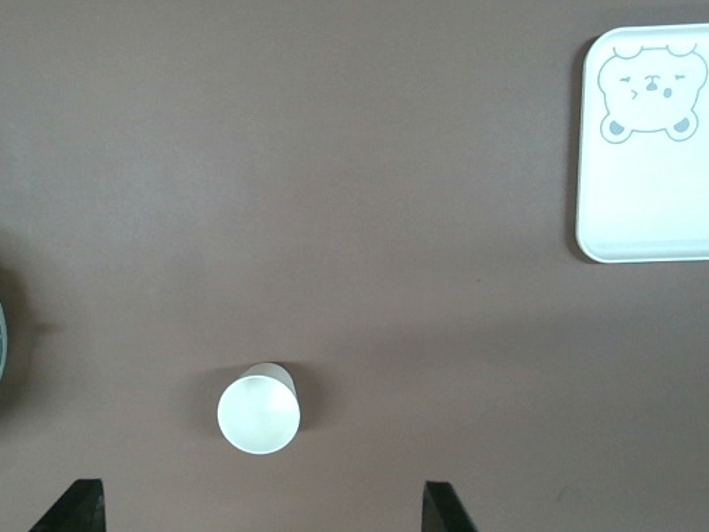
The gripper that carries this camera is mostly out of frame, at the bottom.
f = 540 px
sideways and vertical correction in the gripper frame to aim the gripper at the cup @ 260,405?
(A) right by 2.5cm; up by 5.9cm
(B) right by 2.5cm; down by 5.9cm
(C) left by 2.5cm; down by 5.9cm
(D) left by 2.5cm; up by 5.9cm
(C) left by 2.5cm; down by 5.9cm

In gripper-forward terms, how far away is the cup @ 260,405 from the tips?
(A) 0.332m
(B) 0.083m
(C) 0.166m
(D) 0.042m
(A) 0.332m

